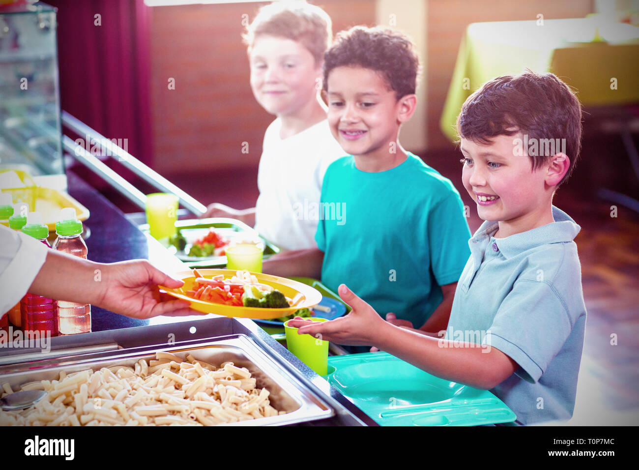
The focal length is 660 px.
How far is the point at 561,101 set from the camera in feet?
3.74

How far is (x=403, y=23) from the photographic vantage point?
5949 millimetres

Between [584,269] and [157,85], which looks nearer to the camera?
[584,269]

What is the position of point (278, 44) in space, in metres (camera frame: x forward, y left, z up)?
(2.32, 0.14, 0.67)

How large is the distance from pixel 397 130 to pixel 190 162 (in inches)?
163

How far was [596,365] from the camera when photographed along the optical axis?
2.75 m

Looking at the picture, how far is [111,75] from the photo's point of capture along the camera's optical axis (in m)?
4.95

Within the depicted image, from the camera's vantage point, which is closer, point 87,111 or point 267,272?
point 267,272

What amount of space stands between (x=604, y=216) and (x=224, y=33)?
3.32 meters

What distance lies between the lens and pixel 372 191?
1.77m

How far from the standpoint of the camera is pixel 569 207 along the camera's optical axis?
4875 millimetres

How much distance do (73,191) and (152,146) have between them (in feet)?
9.50

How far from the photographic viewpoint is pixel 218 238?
1.96 m

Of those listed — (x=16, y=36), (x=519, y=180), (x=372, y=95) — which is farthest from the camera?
(x=16, y=36)

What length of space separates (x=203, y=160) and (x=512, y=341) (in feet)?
16.2

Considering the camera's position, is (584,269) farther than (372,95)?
Yes

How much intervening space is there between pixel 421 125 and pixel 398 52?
4581mm

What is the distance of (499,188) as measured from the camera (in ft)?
3.68

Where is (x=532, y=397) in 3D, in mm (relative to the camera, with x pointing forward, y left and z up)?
(1119, -361, -276)

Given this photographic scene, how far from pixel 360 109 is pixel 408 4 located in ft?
15.0

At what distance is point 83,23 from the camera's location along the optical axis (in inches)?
188

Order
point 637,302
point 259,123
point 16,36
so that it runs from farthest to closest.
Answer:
point 259,123 → point 637,302 → point 16,36

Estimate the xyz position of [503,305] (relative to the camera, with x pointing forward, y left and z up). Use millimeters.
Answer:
(1089, -304, -116)
